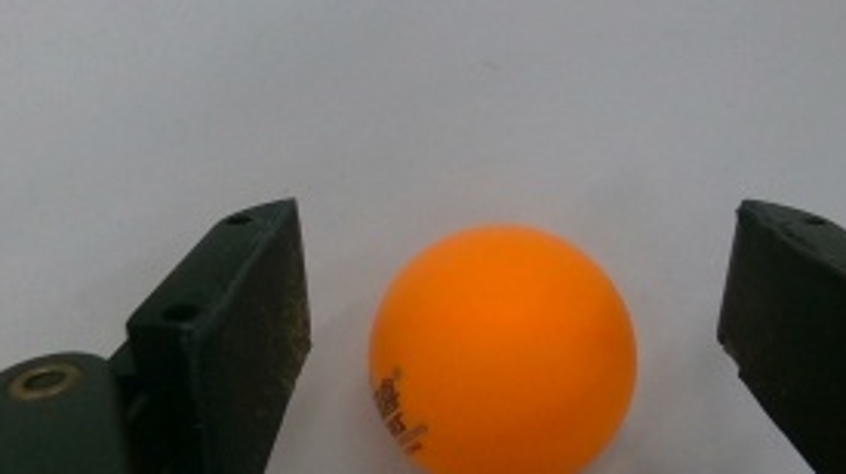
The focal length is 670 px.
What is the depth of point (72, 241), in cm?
12.0
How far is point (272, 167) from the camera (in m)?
0.13
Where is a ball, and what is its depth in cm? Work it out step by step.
Position in the image: (506, 358)
Opposite edges: (370, 360), (635, 360)
Span in pixels = 635 − 370 = 265 px
Real span ≈ 3.6 cm
Depth = focal length × real span / span in pixels = 670 × 3.6 / 265 = 9.1 cm
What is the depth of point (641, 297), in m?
0.13
